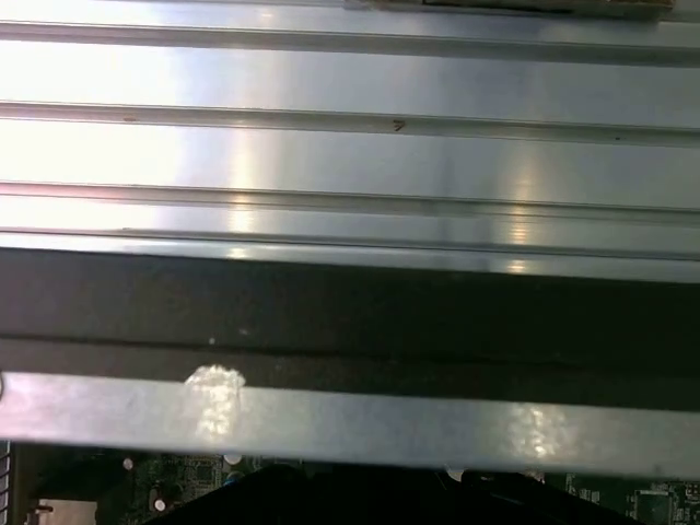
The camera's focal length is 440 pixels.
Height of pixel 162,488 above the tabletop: 3 cm
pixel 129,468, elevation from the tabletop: 4 cm
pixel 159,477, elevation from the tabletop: 3 cm
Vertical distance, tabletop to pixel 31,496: 6 cm
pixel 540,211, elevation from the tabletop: 0 cm
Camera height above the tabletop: 22 cm
